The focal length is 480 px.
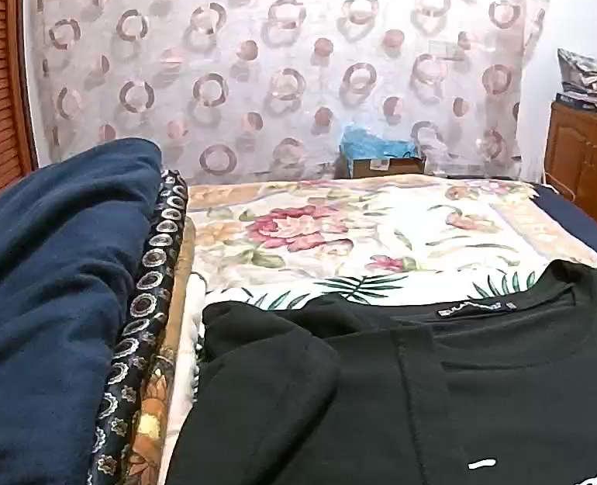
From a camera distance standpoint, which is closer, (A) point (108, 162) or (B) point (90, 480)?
(B) point (90, 480)

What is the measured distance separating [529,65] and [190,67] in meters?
1.522

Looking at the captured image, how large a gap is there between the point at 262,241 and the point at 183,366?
2.888 feet

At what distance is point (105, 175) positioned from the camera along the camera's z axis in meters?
0.291

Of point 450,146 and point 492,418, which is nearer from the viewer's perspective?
point 492,418

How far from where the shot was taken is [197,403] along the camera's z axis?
0.694ft

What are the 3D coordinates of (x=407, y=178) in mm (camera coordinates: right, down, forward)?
(329, -207, 1465)

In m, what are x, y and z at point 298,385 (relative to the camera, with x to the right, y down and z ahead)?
(-0.001, 0.069, 0.226)

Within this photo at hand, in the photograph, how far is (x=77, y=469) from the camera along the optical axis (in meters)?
0.130

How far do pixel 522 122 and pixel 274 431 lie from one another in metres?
2.306

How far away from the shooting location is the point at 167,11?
5.969 ft

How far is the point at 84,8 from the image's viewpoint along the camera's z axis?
1760 millimetres

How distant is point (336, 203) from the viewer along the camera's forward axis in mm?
1328

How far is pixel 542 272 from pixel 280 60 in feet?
5.953

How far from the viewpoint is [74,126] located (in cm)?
196.1

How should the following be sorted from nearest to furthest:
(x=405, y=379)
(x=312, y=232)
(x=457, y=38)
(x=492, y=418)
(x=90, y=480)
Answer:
1. (x=90, y=480)
2. (x=492, y=418)
3. (x=405, y=379)
4. (x=312, y=232)
5. (x=457, y=38)

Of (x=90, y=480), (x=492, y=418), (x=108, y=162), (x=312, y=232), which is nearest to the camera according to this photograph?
(x=90, y=480)

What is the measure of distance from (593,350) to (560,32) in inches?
89.42

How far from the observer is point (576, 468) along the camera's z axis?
179mm

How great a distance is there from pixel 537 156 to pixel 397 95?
0.787 meters

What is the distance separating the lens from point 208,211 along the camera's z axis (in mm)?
1335

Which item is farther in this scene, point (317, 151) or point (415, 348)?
point (317, 151)

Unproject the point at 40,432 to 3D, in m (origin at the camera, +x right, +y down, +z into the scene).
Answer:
(-0.088, 0.054, 0.133)
